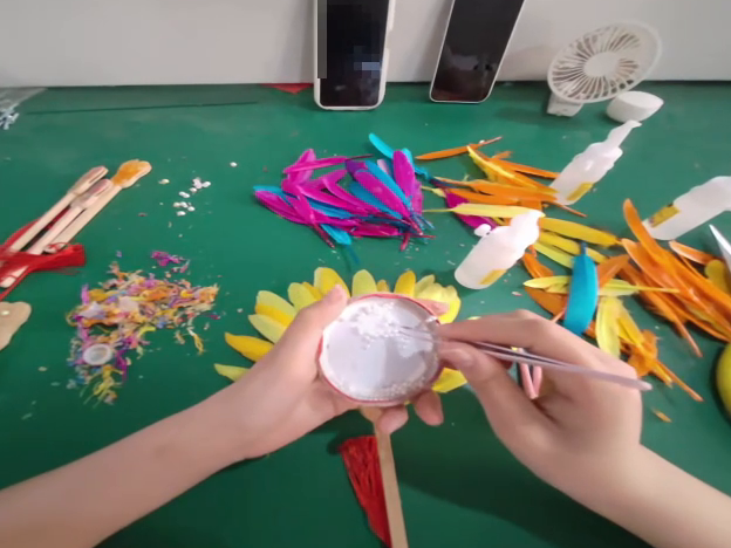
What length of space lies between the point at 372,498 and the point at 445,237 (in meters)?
0.25

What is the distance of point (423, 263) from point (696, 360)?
195mm

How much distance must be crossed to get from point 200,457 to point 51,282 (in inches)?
9.30

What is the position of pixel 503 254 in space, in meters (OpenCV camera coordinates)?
(0.087, -0.017, 0.258)

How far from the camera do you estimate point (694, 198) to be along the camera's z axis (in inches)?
12.83

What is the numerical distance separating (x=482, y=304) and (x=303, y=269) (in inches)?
5.59

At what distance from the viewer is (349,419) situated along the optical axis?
0.785 ft

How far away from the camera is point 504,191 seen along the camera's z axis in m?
0.37

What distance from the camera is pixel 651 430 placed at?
0.26 m

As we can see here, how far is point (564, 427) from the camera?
158mm

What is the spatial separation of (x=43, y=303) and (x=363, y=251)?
0.26 metres

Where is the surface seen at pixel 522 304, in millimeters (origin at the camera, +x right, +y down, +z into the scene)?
(116, 30, 307)

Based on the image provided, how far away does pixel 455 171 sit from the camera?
39.6 centimetres

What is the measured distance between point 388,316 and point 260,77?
493 mm

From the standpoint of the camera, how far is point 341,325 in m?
0.20

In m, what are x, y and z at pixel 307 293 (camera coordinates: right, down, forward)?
(-0.046, 0.020, 0.292)

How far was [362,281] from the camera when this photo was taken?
303mm

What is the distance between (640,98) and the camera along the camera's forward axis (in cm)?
47.3
